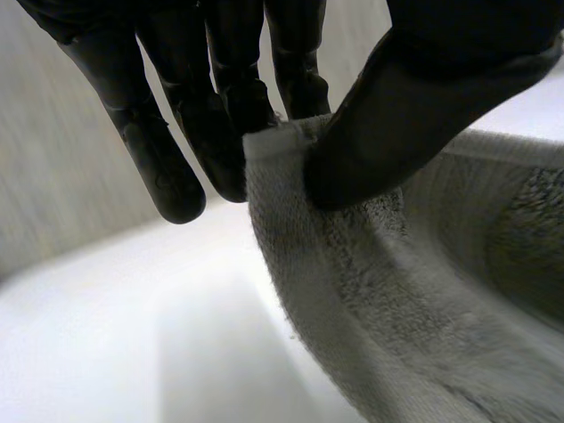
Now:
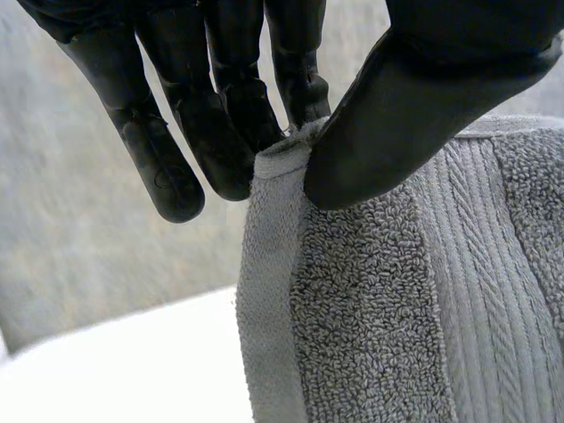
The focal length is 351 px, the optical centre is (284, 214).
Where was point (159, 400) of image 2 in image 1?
[131, 324]
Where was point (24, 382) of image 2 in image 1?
[7, 315]
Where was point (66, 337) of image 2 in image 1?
[48, 268]
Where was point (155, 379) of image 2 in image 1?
[128, 304]
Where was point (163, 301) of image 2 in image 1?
[141, 224]
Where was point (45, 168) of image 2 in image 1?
out of view
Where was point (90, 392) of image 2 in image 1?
[67, 320]
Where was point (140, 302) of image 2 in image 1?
[117, 228]
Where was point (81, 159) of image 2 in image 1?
[11, 77]
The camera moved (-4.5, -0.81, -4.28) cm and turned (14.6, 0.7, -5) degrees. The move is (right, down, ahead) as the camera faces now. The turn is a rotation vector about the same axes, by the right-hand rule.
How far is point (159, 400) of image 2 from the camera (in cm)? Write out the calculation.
Match in image 1: (131, 324)
Lens distortion: small
With the camera's turn undone = (131, 324) rotated by (-14.6, -0.7, 5) degrees = (93, 418)
Shift in x = 93 - 159 = -66 px
Pixels from centre = 93 - 284 = -191 px
Depth = (focal length * move right - pixels from centre * move ahead) / shift = (351 * (-4.5) - (-191) * (-4.28)) / (-66) = (-1579.5 - 817.48) / (-66) = -2396.98 / (-66) = 36.3 cm
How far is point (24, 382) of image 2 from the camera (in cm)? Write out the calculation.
Match in image 1: (7, 315)
Lens distortion: small
With the camera's turn undone = (7, 315) rotated by (-14.6, -0.7, 5) degrees = (-43, 394)
Shift in x = -43 - 24 = -67 px
Pixels from centre = -43 - 284 = -327 px
Depth = (focal length * move right - pixels from centre * move ahead) / shift = (351 * (-4.5) - (-327) * (-4.28)) / (-67) = (-1579.5 - 1399.56) / (-67) = -2979.06 / (-67) = 44.5 cm
